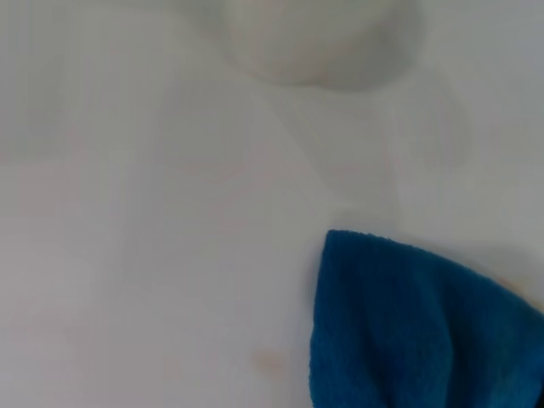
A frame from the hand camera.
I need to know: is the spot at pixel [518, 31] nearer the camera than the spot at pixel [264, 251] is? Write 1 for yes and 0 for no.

0

